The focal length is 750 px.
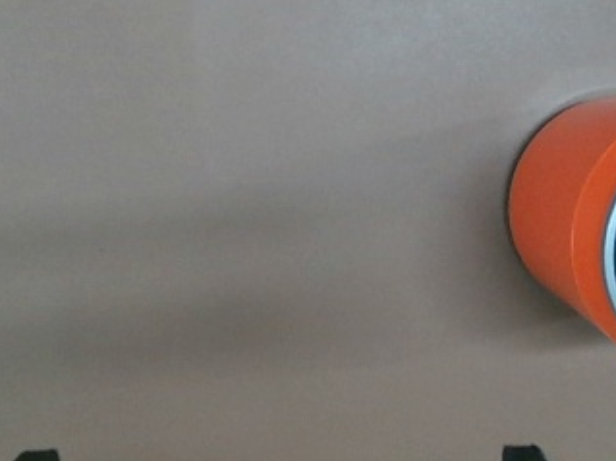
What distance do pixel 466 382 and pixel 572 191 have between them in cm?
24.4

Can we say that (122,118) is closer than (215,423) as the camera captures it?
Yes

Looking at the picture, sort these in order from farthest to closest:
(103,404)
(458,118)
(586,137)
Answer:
(103,404)
(458,118)
(586,137)

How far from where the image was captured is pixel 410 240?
2.125ft

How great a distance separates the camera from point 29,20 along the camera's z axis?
0.622 metres

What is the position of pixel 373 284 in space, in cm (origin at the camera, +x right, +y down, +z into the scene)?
(5.8, 4.6, 65.6)

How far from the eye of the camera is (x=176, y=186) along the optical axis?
64.5 centimetres

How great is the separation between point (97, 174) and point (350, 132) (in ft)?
0.720

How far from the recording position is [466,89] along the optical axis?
0.622 metres

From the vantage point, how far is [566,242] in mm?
488

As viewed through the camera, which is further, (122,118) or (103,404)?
(103,404)

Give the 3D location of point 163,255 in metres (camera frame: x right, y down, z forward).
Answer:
(-0.125, 0.021, 0.656)

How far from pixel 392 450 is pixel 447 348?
0.107 m

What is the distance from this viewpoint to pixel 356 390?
674 millimetres

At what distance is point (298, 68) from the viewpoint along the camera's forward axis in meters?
0.623

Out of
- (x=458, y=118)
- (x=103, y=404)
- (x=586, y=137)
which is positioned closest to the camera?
(x=586, y=137)

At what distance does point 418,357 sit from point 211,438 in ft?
0.655

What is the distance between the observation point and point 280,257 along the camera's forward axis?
0.654m

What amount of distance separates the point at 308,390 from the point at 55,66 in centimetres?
35.6

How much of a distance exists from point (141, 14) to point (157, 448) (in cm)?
38.3

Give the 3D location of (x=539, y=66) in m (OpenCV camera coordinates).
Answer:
(0.196, -0.139, 0.617)

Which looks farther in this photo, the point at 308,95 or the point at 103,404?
the point at 103,404

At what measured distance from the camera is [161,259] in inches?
25.87
